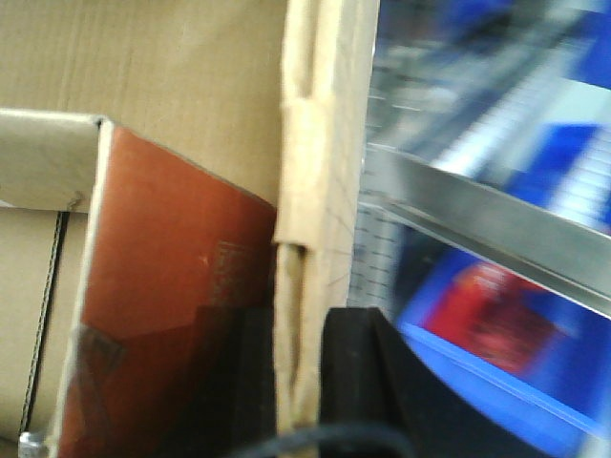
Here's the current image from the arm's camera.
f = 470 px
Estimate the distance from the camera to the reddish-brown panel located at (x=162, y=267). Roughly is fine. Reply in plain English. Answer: I'd estimate 4 inches.
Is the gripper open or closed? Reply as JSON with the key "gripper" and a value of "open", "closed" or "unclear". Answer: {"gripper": "unclear"}
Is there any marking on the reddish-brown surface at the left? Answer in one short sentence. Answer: Yes, it has a faint, darker squarish mark near its right side, too blurry to read.
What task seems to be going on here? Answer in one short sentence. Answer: The gripper seems to be handling or reaching into a cardboard box near some metal shelving.
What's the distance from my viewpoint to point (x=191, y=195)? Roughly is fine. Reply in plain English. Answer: The depth is 5 inches.
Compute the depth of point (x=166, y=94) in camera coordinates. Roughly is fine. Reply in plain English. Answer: Approximately 12 inches.
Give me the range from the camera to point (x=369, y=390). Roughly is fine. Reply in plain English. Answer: It's 3 inches away.
